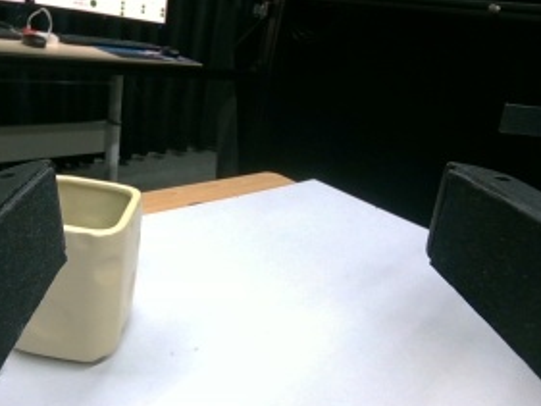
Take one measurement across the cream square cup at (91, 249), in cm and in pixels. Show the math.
Actual size: about 12.7 cm
Opposite edges: (65, 358), (108, 181)
Size in pixels = sqrt((108 - 65)^2 + (358 - 181)^2) = 182 px
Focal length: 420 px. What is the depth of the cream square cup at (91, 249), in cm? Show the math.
Depth = focal length * actual size / size in pixels = 420 * 12.7 / 182 = 29.3 cm
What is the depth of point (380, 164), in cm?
139.9
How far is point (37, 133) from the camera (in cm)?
173.4
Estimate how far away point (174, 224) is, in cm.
51.4
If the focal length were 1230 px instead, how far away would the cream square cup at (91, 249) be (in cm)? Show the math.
Depth = focal length * actual size / size in pixels = 1230 * 12.7 / 182 = 85.8 cm
